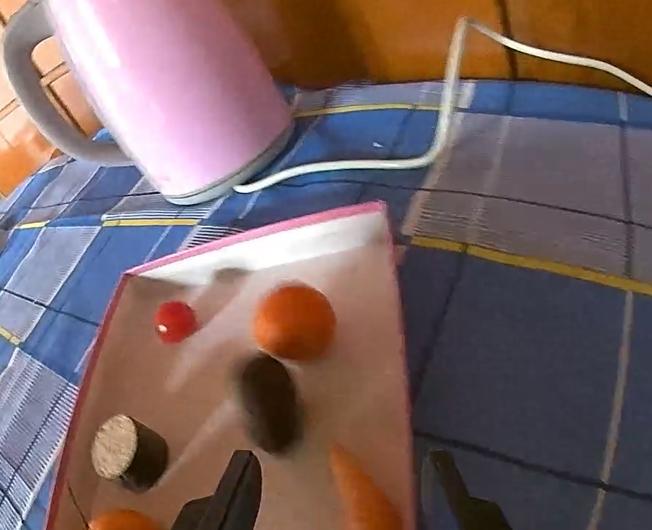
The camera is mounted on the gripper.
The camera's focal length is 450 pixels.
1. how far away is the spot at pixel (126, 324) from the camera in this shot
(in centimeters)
It's about 28 centimeters away.
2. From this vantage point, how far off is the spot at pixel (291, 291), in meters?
Maybe 0.21 meters.
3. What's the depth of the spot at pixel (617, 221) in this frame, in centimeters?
Looks like 23 centimeters.
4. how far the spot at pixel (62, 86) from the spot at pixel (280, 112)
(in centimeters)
57 centimeters or so.
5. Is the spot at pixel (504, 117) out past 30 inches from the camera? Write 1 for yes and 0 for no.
0
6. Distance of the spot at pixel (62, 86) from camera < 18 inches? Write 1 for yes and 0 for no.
0
